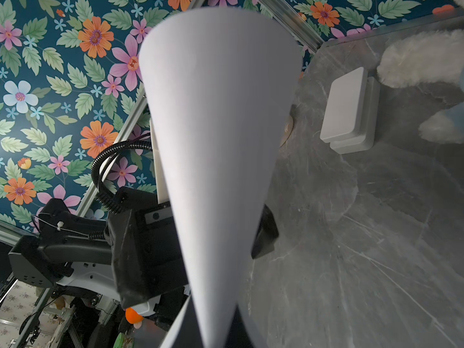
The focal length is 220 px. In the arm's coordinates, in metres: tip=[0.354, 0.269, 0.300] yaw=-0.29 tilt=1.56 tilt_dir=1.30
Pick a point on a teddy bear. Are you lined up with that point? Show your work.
Teddy bear: pixel (459, 57)
Where the gripper would land, going straight down: below the picture
Error right in the picture ≈ 0.235 m
Error up in the picture ≈ 0.233 m
Picture right, in the arm's axes = (cos(yaw), sin(yaw)) = (cos(-0.29), sin(-0.29)) = (0.958, -0.286)
Picture up, in the arm's axes = (-sin(yaw), cos(yaw)) = (0.286, 0.958)
Move = error right × picture right + error up × picture up = 0.235 × (0.958, -0.286) + 0.233 × (0.286, 0.958) = (0.292, 0.156) m
Target = tip + move = (0.354, 0.269) + (0.292, 0.156) = (0.646, 0.425) m
Length of the move = √(0.292² + 0.156²) = 0.331 m
Lined up (within 0.02 m)? 0.331 ≥ 0.02, so no
